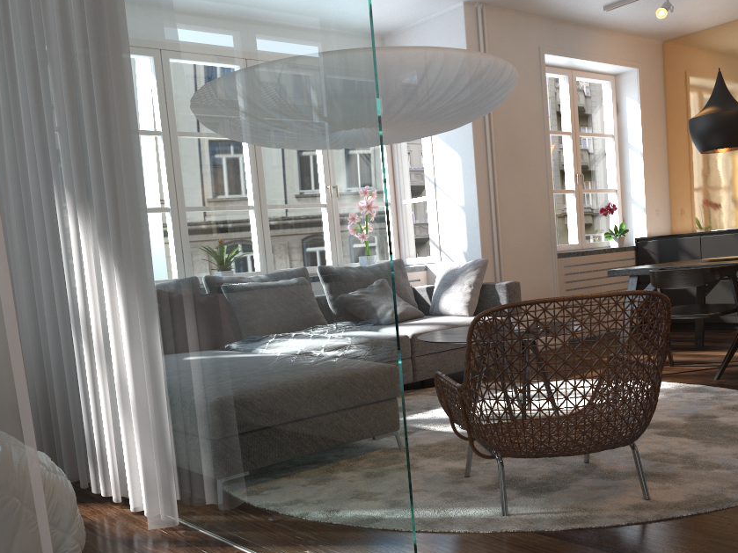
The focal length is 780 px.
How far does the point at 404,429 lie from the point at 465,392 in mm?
780

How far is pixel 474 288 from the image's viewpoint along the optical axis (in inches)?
220

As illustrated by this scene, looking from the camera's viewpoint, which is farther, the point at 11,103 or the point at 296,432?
the point at 11,103

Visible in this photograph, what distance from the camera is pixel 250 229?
2.20m

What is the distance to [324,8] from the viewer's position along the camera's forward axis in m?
1.87

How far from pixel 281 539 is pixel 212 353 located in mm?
617

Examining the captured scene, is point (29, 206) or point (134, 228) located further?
point (29, 206)

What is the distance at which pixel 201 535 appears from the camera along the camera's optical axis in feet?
8.43

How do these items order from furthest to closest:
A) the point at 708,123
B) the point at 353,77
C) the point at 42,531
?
the point at 708,123, the point at 353,77, the point at 42,531

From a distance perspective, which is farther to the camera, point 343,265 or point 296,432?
point 296,432

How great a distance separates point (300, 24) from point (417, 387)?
363 cm

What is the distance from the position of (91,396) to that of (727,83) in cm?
670

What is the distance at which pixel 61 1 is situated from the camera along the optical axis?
285cm

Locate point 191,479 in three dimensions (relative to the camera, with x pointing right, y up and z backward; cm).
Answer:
(-62, -70, -265)

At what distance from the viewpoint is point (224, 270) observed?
7.67 feet

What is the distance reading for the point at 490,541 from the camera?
2.30 metres

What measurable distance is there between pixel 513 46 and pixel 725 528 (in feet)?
16.4

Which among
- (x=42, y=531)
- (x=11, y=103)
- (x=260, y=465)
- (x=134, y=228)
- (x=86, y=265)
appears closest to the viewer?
(x=42, y=531)

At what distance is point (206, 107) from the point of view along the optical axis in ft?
7.67

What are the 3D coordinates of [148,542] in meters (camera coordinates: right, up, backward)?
(-0.75, -0.89, -2.55)

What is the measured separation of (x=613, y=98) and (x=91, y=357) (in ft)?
20.6

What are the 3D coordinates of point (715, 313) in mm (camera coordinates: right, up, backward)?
(2067, -223, -4663)

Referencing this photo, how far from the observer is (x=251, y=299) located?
223cm
